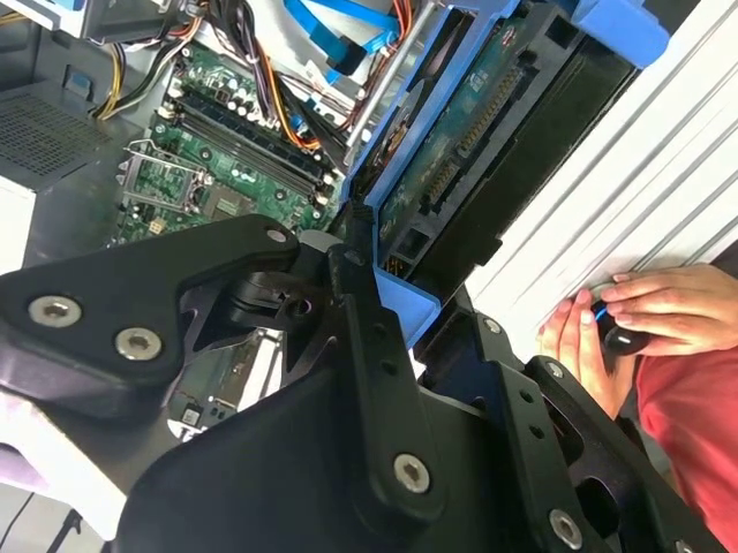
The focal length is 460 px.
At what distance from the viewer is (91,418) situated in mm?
63

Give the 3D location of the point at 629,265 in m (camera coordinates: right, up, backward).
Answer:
(0.274, 0.009, -0.474)

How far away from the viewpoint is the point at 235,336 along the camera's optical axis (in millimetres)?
111

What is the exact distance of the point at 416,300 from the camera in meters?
0.122

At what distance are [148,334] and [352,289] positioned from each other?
0.142 ft

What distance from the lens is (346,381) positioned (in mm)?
77

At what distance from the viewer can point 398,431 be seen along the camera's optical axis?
0.068 metres

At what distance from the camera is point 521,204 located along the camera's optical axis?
0.371 ft

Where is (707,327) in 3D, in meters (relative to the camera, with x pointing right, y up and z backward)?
(0.316, -0.049, -0.419)

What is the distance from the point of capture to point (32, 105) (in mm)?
352

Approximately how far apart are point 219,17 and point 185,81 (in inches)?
3.91

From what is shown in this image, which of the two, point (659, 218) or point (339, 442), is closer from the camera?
point (339, 442)

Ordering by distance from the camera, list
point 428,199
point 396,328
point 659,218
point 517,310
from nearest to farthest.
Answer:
point 396,328
point 428,199
point 659,218
point 517,310

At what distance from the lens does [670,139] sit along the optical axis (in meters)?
0.405

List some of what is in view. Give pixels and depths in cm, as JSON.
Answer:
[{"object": "red sleeve", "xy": [692, 427], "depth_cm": 67.5}]

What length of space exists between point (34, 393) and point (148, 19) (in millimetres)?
305

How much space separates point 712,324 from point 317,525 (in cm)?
48.7

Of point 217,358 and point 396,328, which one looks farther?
point 217,358
